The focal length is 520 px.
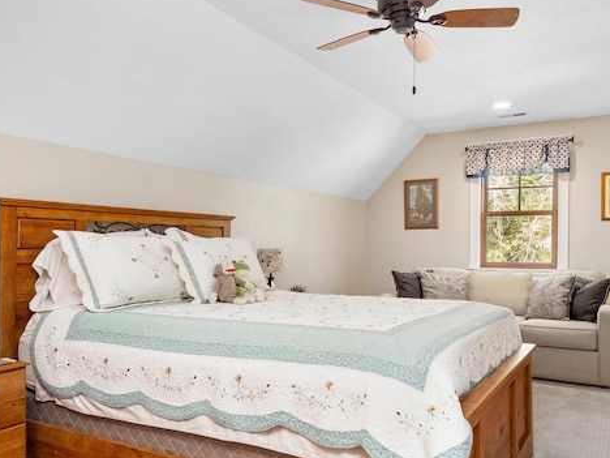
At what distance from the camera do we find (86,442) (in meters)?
2.44

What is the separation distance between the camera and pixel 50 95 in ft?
9.68

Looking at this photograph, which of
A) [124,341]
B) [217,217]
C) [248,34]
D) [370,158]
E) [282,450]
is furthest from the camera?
[370,158]

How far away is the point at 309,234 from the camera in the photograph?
5626mm

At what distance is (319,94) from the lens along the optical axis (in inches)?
173

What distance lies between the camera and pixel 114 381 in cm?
233

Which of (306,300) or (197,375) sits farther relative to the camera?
(306,300)

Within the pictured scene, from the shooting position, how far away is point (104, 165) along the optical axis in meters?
3.49

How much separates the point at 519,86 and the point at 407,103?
1024 millimetres

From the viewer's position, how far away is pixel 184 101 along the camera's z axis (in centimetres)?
358

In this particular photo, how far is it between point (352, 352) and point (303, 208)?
375 cm

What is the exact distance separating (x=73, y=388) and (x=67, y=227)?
1067 mm

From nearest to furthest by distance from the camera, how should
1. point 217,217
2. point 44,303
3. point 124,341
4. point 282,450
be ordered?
point 282,450, point 124,341, point 44,303, point 217,217

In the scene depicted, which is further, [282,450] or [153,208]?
[153,208]

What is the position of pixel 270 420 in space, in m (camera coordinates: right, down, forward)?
(-0.13, 0.70, 1.92)

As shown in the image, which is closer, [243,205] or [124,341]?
[124,341]

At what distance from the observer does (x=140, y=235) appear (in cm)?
337

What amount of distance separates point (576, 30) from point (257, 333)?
2.80 m

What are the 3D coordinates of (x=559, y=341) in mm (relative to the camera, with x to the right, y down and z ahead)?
(2200, 968, 4448)

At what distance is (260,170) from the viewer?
15.7 ft

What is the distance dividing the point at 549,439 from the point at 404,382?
208 cm

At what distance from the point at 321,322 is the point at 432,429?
749 mm

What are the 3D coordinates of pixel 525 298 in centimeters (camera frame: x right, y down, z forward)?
(219, 69, 512)
